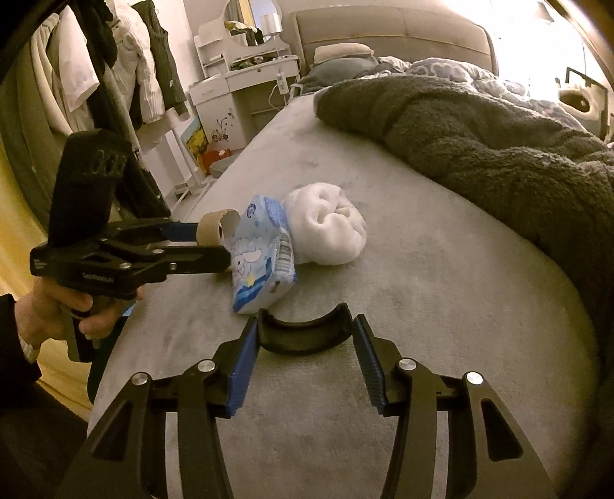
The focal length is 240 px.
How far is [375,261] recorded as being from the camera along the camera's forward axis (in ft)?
0.545

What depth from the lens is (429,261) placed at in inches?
6.11

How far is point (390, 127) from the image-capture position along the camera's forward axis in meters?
0.259

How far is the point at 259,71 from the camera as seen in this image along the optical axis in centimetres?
112.8

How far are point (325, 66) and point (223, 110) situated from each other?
0.803 metres

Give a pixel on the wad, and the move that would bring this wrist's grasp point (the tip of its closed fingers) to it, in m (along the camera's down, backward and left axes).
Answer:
(326, 227), offset (-0.055, -0.010, -0.011)

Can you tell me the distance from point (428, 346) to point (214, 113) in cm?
176.9

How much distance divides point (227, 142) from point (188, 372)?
5.825 ft

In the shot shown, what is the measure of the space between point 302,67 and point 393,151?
55.10 inches

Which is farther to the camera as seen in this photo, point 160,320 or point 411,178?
point 411,178

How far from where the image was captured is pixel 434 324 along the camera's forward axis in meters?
0.122

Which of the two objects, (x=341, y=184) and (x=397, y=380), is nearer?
(x=397, y=380)

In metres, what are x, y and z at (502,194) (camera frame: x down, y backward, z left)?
(-0.056, -0.148, -0.172)

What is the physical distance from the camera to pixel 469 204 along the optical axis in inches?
7.22

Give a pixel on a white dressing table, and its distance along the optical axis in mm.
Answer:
[246, 77], 1154 mm

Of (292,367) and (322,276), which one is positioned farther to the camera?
(322,276)

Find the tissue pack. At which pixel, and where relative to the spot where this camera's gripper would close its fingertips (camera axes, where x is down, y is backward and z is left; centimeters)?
(261, 261), offset (-3.4, -2.1, 3.1)

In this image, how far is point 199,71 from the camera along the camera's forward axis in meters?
1.226

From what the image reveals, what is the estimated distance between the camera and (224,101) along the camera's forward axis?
127.4 cm

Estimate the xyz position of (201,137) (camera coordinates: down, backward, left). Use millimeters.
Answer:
(-869, -1406, 755)
